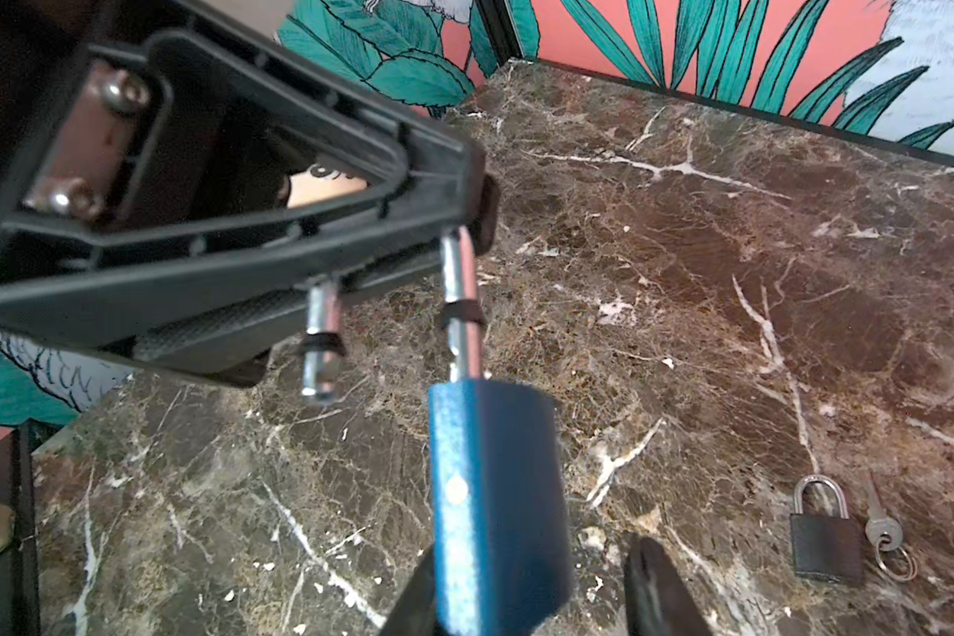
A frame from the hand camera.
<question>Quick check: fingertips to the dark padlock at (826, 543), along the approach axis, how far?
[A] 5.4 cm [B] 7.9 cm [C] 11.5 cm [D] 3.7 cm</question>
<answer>[C]</answer>
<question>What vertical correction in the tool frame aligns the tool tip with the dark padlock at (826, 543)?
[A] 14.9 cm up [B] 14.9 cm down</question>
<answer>[B]</answer>
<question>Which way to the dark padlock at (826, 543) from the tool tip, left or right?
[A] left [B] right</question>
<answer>[B]</answer>
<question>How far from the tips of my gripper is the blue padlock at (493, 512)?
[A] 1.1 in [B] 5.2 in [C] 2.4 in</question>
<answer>[A]</answer>
